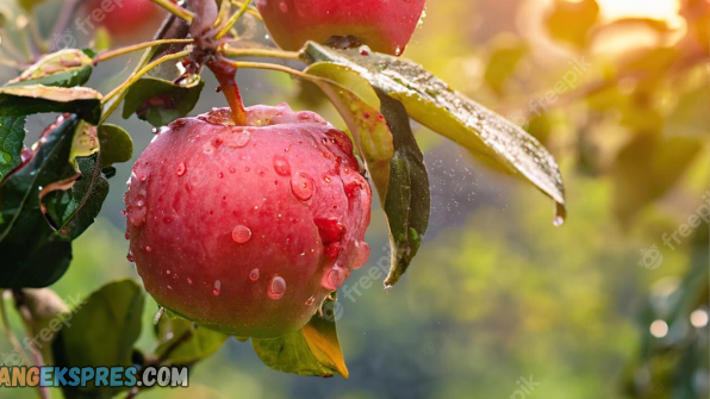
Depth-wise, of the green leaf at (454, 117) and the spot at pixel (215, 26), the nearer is the green leaf at (454, 117).
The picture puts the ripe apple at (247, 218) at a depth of 30.2 cm.
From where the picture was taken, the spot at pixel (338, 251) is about 31.4 cm away.
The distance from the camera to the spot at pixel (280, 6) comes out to 34.4 cm.
